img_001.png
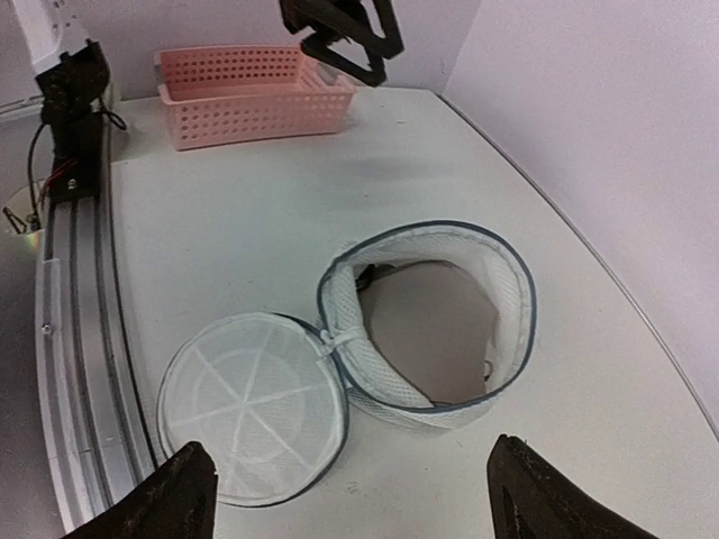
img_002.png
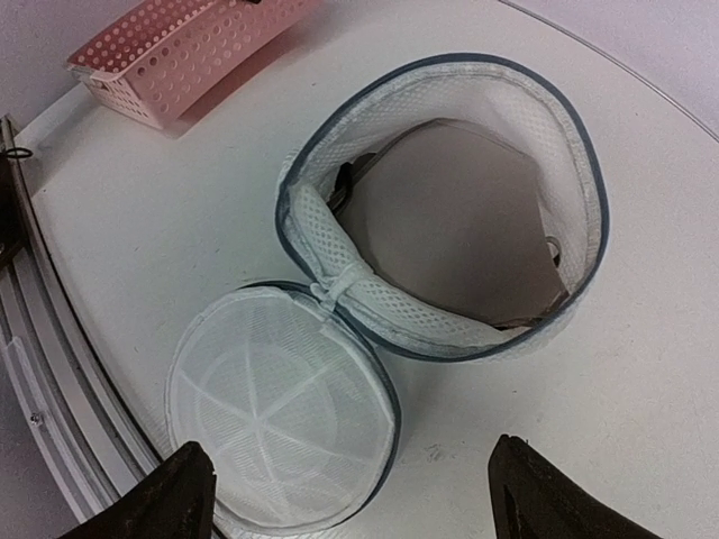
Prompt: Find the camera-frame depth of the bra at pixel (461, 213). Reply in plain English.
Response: Close to 7.9 inches.

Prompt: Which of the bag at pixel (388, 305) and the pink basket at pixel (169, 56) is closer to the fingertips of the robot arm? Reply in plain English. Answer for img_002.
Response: The closer one is the bag.

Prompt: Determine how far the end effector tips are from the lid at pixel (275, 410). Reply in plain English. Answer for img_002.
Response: Looks like 4.8 inches.

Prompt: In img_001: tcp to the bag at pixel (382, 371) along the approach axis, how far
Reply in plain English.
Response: Around 5.9 inches forward.

